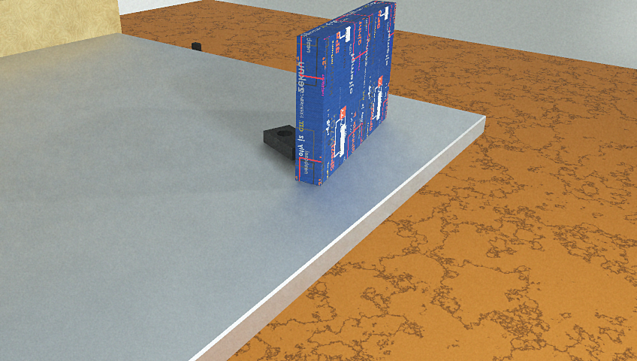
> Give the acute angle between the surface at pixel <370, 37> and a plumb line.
0 deg.
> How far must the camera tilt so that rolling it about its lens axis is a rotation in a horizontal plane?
63 deg.
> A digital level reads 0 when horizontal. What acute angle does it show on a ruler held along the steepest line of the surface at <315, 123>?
90 deg.
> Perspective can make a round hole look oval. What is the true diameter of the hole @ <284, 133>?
2.1 centimeters.
